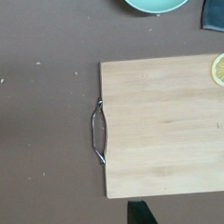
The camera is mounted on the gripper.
Checking: how far is the surface at column 96, row 84 from my camera right now?
approximately 614 millimeters
depth of the surface at column 129, row 27
approximately 599 millimeters
What distance is there between the surface at column 190, row 176 and the surface at column 96, row 84?
approximately 227 millimeters
Of the surface at column 170, row 7 and the surface at column 190, row 176, which has the smaller depth?
the surface at column 170, row 7
From the camera, how far is the surface at column 15, row 125?
approximately 608 millimeters
How far away does the surface at column 159, row 122 sit from the point where this was shot?
approximately 638 millimeters
Measure how far the surface at column 103, row 123 and the surface at column 15, row 125 are from each other.
approximately 147 millimeters
Looking at this photo, what's the depth of the surface at column 103, row 123?
approximately 629 millimeters
